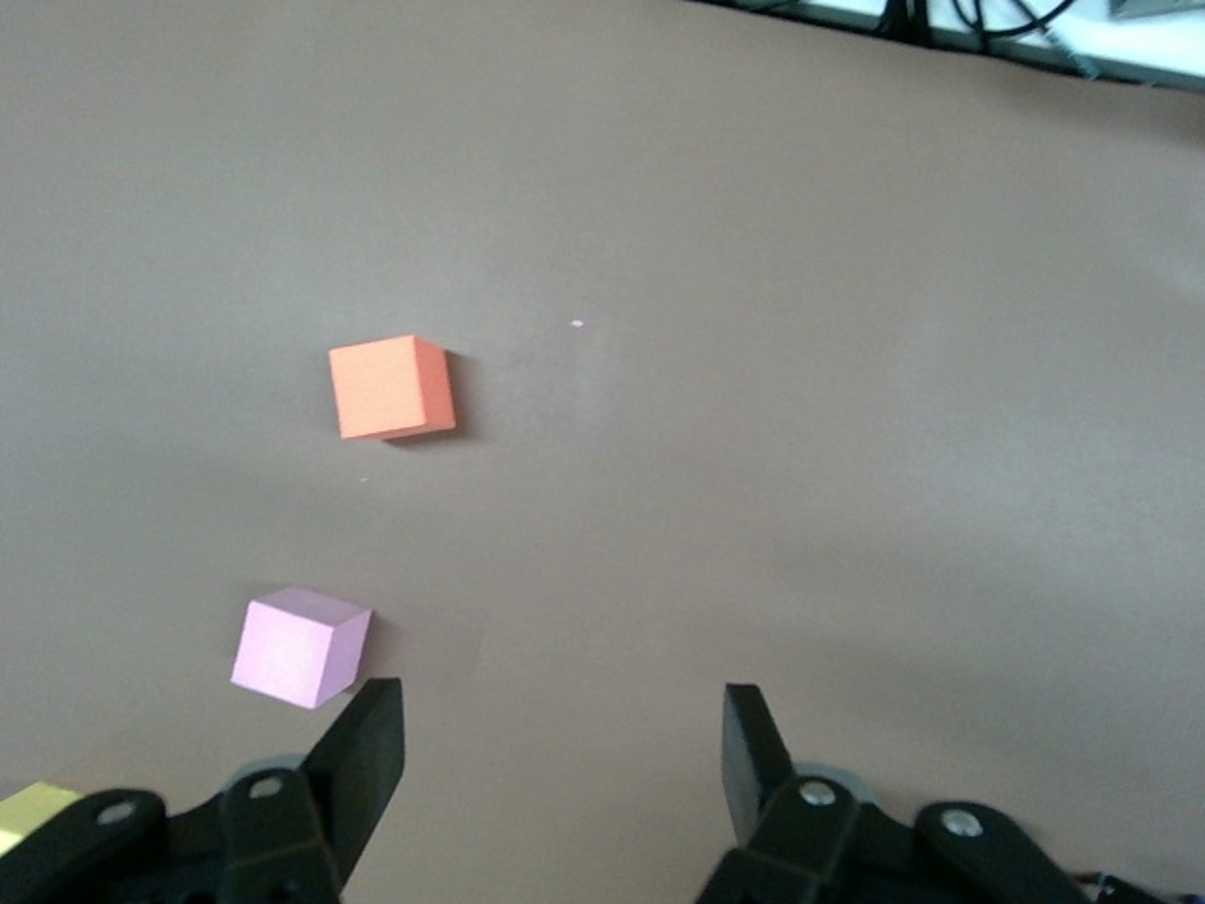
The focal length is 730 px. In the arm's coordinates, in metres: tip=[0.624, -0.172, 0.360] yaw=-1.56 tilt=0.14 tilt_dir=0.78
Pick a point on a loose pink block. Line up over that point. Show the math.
Loose pink block: pixel (298, 646)
Spot straight below the gripper: (645, 551)
Error right in the picture ≈ -0.235 m
Error up in the picture ≈ -0.056 m
Picture right, in the arm's axes = (cos(yaw), sin(yaw)) = (cos(-1.56), sin(-1.56)) = (0.011, -1.000)
Picture up, in the arm's axes = (-sin(yaw), cos(yaw)) = (1.000, 0.011)
Move = error right · picture right + error up · picture up = -0.235 · (0.011, -1.000) + (-0.056) · (1.000, 0.011) = (-0.059, 0.234) m
Target = tip + move = (0.624, -0.172) + (-0.059, 0.234) = (0.565, 0.062) m
Length of the move = √((-0.059)² + 0.234²) = 0.241 m
Already lined up (within 0.02 m)? 0.241 ≥ 0.02, so no
